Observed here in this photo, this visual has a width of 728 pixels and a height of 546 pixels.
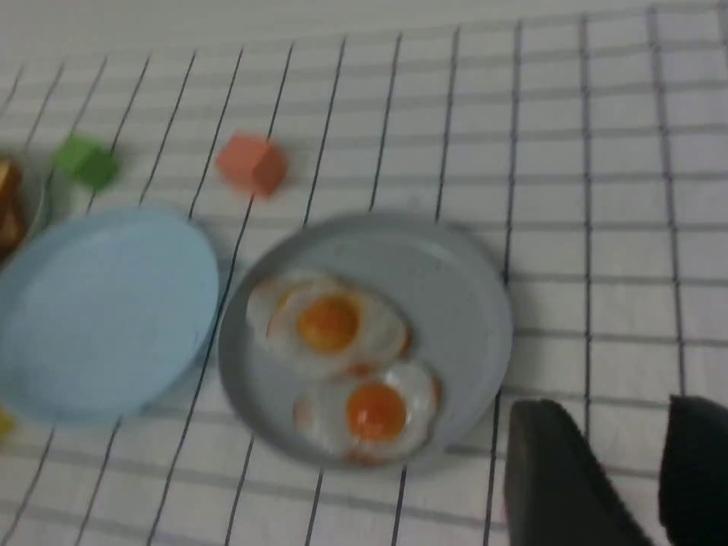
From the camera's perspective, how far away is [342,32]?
0.587m

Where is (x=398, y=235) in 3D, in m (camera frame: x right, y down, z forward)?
(0.023, -0.025, 0.467)

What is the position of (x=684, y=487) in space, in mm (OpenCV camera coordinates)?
(50, 34, 110)

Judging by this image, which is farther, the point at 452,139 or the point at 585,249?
the point at 452,139

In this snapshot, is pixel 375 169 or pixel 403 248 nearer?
pixel 403 248

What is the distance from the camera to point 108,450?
1.443 feet

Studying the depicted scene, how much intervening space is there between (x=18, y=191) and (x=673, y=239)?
49.8 centimetres

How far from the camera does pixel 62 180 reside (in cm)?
57.8

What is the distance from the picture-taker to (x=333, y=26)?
0.590m

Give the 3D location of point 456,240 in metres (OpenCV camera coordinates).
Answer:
(0.060, -0.021, 0.444)

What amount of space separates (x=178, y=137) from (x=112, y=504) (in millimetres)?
298

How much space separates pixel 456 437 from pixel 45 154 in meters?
0.441

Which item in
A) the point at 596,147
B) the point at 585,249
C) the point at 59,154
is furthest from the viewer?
the point at 59,154

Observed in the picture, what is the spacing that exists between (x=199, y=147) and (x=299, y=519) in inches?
12.32

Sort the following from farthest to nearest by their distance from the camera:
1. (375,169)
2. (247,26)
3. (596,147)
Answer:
(247,26) → (375,169) → (596,147)

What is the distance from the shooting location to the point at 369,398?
1.331 feet

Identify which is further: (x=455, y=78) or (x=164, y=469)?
(x=455, y=78)

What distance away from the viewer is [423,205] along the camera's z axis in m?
0.479

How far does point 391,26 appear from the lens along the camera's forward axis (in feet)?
1.887

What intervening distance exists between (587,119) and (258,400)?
0.958ft

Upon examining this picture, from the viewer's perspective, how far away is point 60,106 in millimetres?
628

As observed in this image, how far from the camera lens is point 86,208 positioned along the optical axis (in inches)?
21.86

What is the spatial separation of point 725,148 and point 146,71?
1.548 ft
